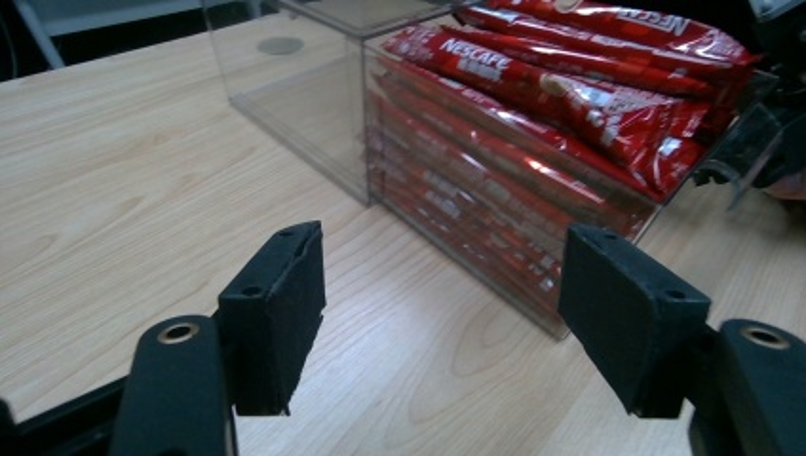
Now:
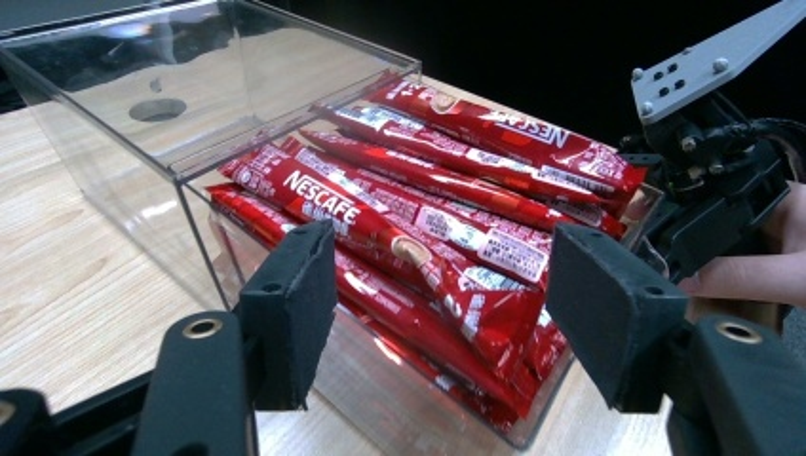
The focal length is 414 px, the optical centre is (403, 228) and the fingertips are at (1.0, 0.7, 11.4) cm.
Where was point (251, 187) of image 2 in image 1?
[410, 55]
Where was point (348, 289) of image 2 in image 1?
[500, 118]
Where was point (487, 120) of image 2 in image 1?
[609, 14]
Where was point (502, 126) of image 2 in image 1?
[624, 18]
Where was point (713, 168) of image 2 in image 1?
out of view
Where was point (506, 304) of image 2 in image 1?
[640, 118]
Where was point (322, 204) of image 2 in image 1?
[476, 58]
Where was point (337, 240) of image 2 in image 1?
[486, 90]
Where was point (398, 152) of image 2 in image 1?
[528, 39]
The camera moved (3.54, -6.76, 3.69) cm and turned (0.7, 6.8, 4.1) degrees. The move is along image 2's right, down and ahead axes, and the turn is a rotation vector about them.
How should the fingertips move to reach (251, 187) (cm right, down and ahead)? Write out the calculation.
Match in image 1: (410, 55)
Lens distortion: small
Without the rotation = (410, 55) rotated by (-0.7, -6.8, -4.1) degrees = (349, 61)
Disparity in y = 61 − 187 = -126 px
Pixels from centre = 61 − 228 = -167 px
Depth = (focal length × move down − pixels from centre × move ahead) / disparity = (414 × (-6.76) − (-167) × 3.69) / (-126) = (-2798.64 − (-616.23)) / (-126) = -2182.41 / (-126) = 17.3 cm
Right of the camera = (x − centre x) × depth / focal length = (251 − 403) × 17.3 / 414 = -6.4 cm
Down from the camera = (y − centre y) × depth / focal length = (187 − 228) × 17.3 / 414 = -1.7 cm
Offset = (right, down, depth) − fingertips = (-6.4, -1.7, 17.3) − (1.0, 0.7, 11.4) = (-7.4, -2.4, 5.9) cm
Is that point where the fingertips would close? no
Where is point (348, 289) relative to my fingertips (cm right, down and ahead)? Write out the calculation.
Match in image 1: (500, 118)
Lens distortion: small
Without the rotation = (500, 118) rotated by (-0.7, -6.8, -4.1) degrees = (441, 121)
Disparity in y = 121 − 289 = -168 px
Pixels from centre = 121 − 228 = -107 px
Depth = (focal length × move down − pixels from centre × move ahead) / disparity = (414 × (-6.76) − (-107) × 3.69) / (-168) = (-2798.64 − (-394.83)) / (-168) = -2403.81 / (-168) = 14.3 cm
Right of the camera = (x − centre x) × depth / focal length = (348 − 403) × 14.3 / 414 = -1.9 cm
Down from the camera = (y − centre y) × depth / focal length = (289 − 228) × 14.3 / 414 = 2.1 cm
Offset = (right, down, depth) − fingertips = (-1.9, 2.1, 14.3) − (1.0, 0.7, 11.4) = (-2.9, 1.4, 2.9) cm
Is that point where the fingertips would close? no
